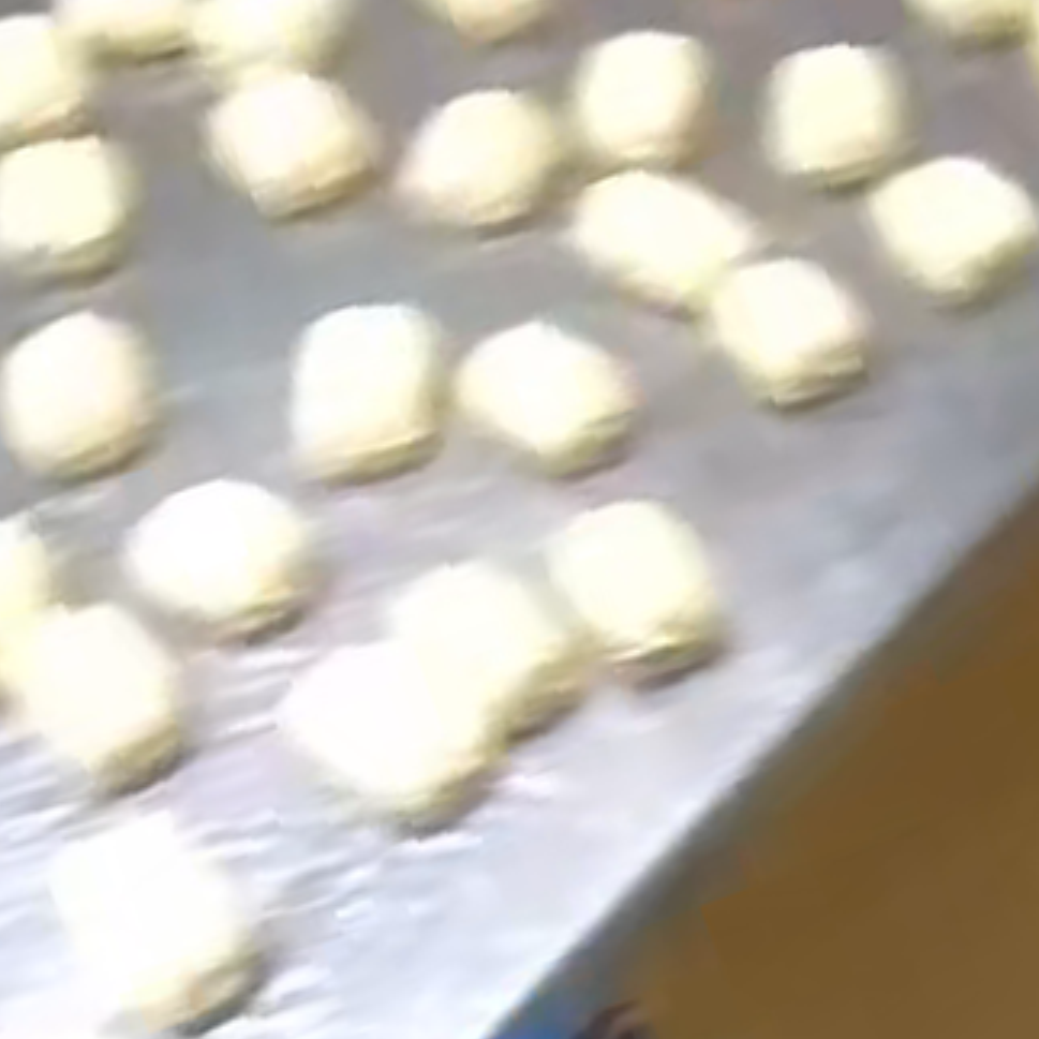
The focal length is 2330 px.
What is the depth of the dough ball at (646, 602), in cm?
76.6
